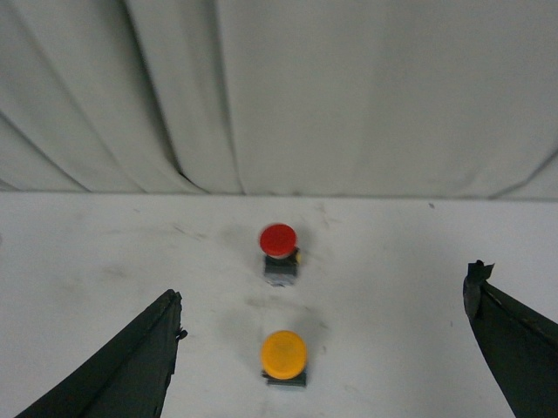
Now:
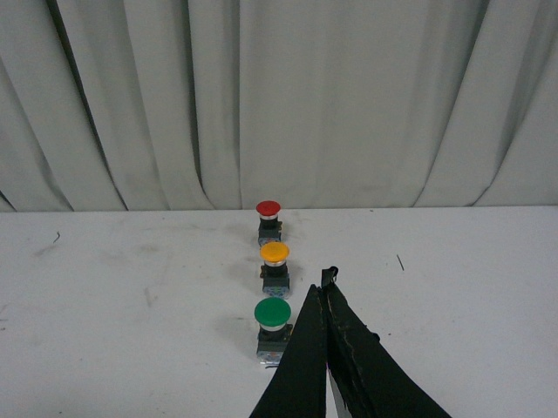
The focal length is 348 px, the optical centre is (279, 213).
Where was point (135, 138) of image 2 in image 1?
[62, 114]
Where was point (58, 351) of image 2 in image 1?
out of view
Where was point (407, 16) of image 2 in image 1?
out of view
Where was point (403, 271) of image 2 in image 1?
hidden
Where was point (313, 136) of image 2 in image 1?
[358, 114]
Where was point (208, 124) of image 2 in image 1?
[175, 96]
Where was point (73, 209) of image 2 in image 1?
[18, 189]
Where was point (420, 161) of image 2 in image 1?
[536, 150]
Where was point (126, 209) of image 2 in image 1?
[88, 191]
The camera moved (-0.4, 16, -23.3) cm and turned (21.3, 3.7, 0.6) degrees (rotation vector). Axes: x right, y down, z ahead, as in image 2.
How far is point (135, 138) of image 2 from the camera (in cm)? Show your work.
Same point in image 1: (62, 114)
Lens distortion: small
With the camera's turn undone = (62, 114) rotated by (-21.3, -3.7, -0.6) degrees = (37, 247)
Parallax in y = 247 − 138 = 109 px
Pixels from centre = 247 − 213 = 34 px
Depth = (focal length × move down − pixels from centre × move ahead) / parallax = (348 × 16 − 34 × (-23.3)) / 109 = (5568 − (-792.2)) / 109 = 6360.2 / 109 = 58.4 cm
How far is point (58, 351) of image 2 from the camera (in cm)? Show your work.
Same point in image 1: out of view, so can't triangulate
Estimated depth ≈ 41.6 cm
